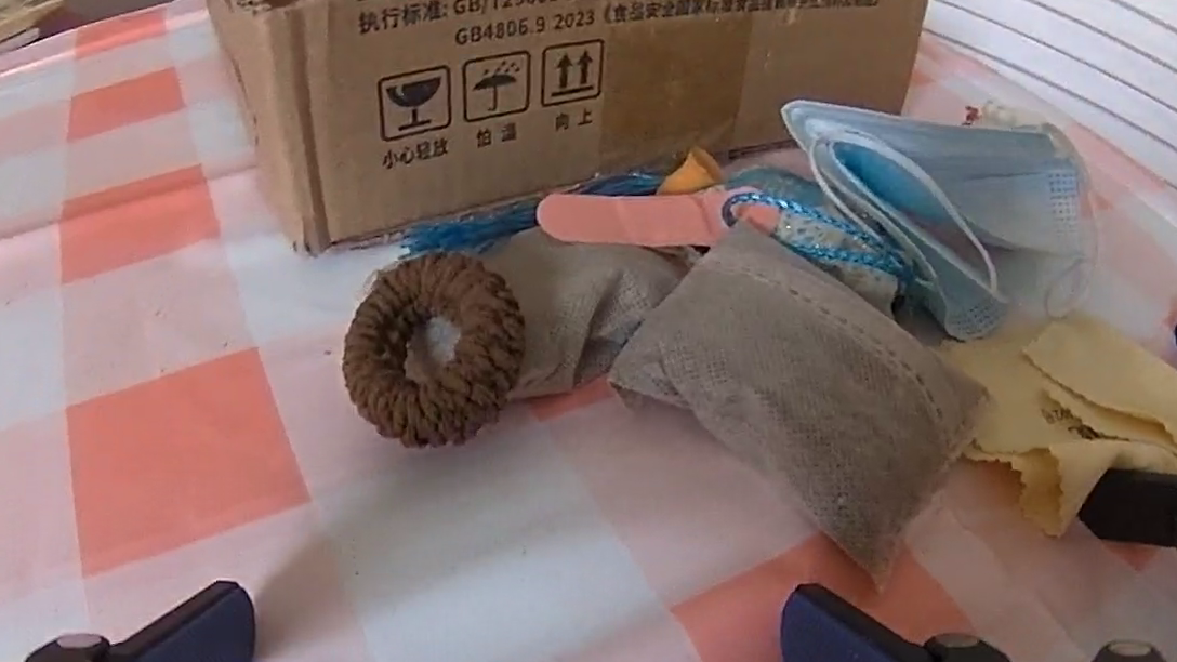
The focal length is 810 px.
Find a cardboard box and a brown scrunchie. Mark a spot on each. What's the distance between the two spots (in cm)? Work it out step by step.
Cardboard box: pixel (440, 41), depth: about 19.5 cm
Brown scrunchie: pixel (447, 408), depth: about 16.3 cm
Difference across the image: about 9.5 cm
Depth difference = 19.5 - 16.3 = 3.2 cm
Distance = sqrt(difference across the image^2 + depth difference^2) = sqrt(9.5^2 + 3.2^2) = 10.0 cm
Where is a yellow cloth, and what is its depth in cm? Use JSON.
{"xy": [1083, 402], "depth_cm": 18.5}
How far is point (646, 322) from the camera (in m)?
0.186
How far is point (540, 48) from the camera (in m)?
0.210
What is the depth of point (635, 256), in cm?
20.1
